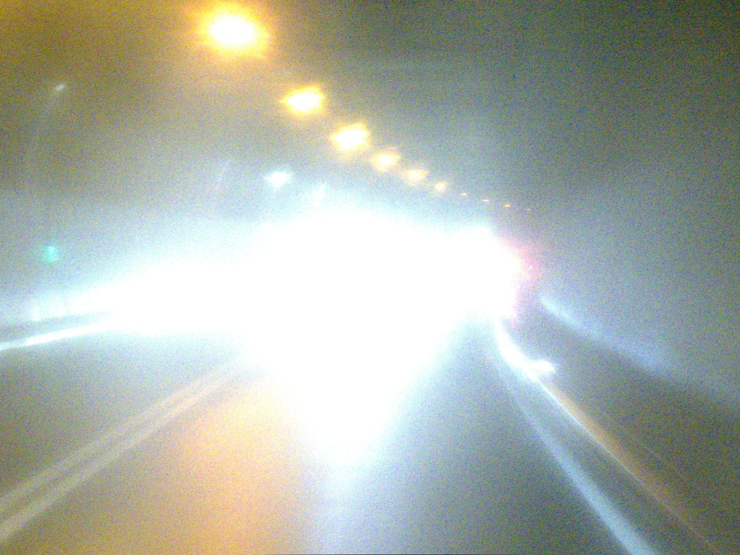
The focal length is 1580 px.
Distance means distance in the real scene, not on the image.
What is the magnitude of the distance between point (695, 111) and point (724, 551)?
964 cm

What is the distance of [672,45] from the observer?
16.9m

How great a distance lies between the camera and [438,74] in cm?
3131

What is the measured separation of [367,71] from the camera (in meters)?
31.1

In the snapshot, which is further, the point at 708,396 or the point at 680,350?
the point at 680,350

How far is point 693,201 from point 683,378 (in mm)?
1932

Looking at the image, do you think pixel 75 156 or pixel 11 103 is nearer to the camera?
pixel 11 103

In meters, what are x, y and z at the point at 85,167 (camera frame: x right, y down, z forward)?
(-6.03, -2.31, 33.61)

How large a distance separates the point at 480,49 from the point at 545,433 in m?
14.8

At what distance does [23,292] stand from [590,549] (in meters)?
21.8

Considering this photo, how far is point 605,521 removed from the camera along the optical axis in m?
9.57

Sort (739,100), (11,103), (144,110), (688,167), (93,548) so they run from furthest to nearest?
(144,110) > (11,103) > (688,167) > (739,100) > (93,548)

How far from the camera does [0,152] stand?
27.6m

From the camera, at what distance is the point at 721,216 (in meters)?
15.5

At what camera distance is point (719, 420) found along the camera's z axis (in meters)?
13.3

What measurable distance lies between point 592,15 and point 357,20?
14.3 ft

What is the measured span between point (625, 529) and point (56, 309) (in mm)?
22843

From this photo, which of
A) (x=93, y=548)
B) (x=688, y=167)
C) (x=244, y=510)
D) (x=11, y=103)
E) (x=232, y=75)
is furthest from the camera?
(x=232, y=75)

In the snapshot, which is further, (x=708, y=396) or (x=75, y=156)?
(x=75, y=156)

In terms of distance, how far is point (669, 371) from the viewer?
57.3 ft

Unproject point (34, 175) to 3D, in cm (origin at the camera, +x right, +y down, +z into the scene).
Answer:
(-629, -190, 2982)

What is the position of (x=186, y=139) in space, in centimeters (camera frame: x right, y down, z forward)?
(-485, -362, 4187)

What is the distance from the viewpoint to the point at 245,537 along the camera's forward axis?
28.2 ft
